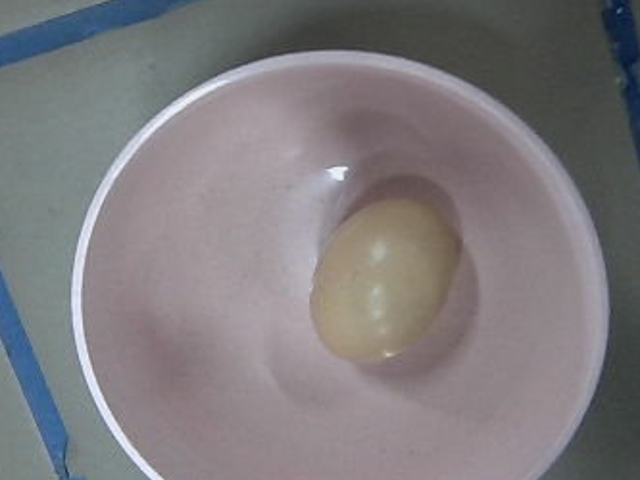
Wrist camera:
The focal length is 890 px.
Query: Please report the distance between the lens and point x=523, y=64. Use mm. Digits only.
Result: 296
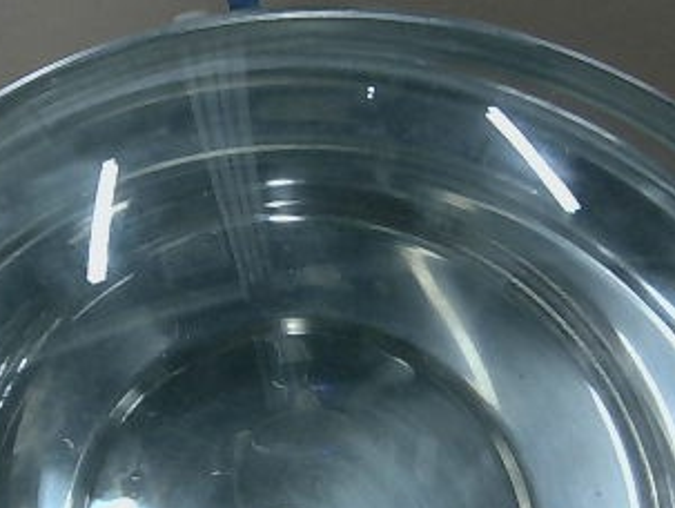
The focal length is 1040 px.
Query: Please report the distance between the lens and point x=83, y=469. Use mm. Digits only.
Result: 294
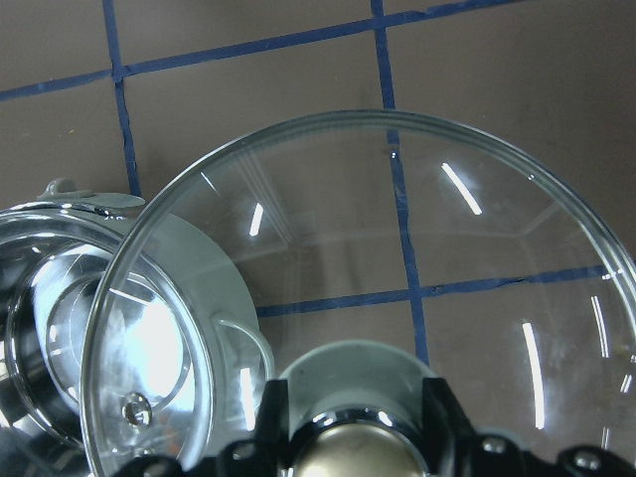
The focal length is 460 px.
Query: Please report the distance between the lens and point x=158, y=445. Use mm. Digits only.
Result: 350
